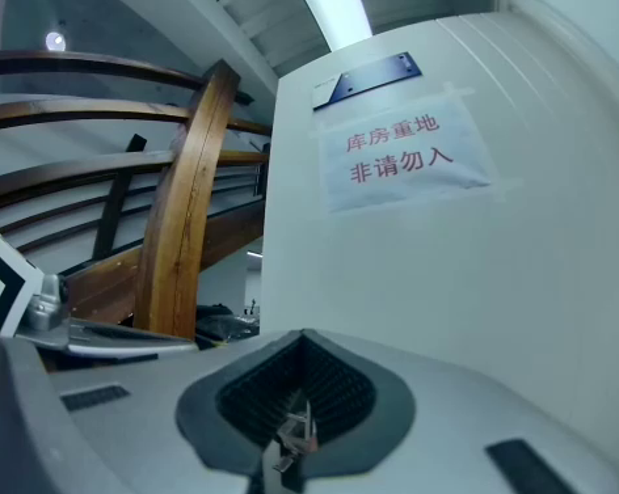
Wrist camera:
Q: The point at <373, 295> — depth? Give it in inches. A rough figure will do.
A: 12
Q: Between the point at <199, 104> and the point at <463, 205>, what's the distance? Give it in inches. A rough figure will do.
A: 34
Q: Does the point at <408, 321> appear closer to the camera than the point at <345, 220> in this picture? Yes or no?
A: Yes.
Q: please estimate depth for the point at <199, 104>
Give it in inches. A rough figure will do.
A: 23
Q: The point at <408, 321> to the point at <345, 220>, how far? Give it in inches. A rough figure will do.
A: 7
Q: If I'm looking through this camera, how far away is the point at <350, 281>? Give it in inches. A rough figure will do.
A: 12
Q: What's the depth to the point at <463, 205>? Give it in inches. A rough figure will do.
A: 10
